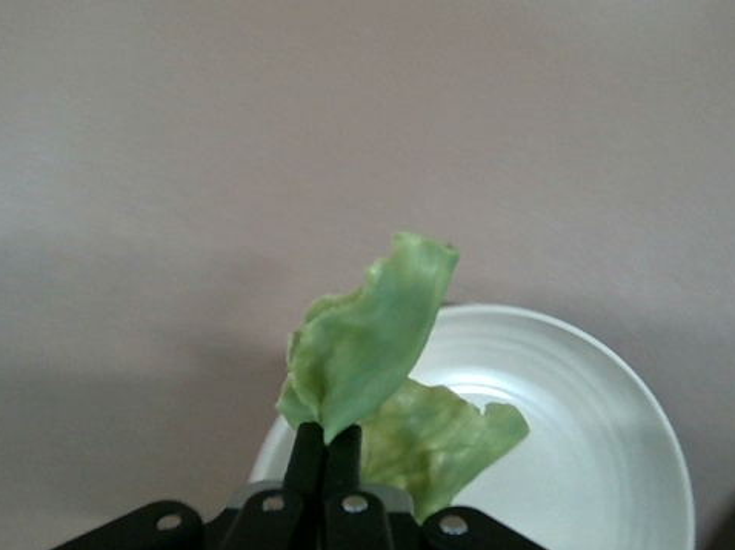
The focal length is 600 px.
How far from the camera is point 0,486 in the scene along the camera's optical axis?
256 mm

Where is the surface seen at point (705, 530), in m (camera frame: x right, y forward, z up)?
(0.167, 0.298, -0.127)

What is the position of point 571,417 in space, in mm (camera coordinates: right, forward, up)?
(93, 275, -65)

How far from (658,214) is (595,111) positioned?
0.197ft

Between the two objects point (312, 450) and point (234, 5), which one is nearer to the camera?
point (312, 450)

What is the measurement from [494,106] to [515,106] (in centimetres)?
1.1

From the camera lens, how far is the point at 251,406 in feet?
0.884

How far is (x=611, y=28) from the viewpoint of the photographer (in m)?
0.291

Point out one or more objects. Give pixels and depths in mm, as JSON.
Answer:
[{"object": "lettuce", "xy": [386, 369], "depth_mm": 149}, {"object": "beige plate", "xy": [592, 463], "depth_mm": 276}]

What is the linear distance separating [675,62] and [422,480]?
0.255m

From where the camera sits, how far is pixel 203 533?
113mm

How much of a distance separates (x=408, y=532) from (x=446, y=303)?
167 mm

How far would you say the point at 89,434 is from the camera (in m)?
0.261

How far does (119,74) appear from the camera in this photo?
26.2 cm

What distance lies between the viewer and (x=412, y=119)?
0.915 feet

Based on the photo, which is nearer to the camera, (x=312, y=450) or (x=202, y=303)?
(x=312, y=450)

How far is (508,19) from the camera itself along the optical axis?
285mm

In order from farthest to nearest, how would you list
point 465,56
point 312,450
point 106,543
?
point 465,56, point 312,450, point 106,543
